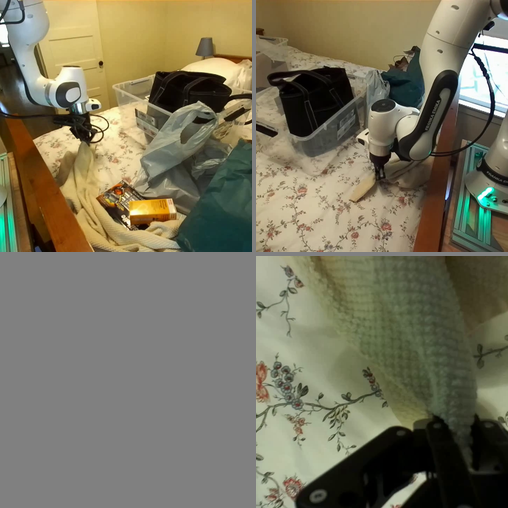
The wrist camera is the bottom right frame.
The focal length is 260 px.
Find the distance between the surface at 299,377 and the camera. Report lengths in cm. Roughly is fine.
About 22cm.
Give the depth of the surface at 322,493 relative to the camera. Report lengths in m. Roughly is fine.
About 0.09m.
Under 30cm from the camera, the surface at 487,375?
Yes.
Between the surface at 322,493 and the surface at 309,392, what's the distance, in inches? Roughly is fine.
About 6in.
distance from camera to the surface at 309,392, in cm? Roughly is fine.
About 22cm.
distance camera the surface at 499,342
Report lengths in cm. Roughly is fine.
About 18cm.
